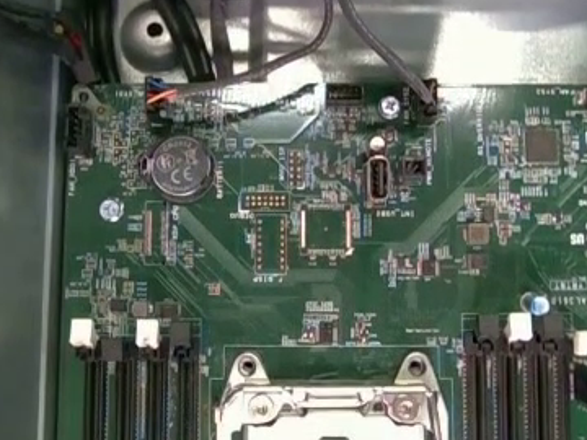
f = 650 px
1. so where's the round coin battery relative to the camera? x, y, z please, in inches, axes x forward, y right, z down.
(8.4, -1.6, -0.7)
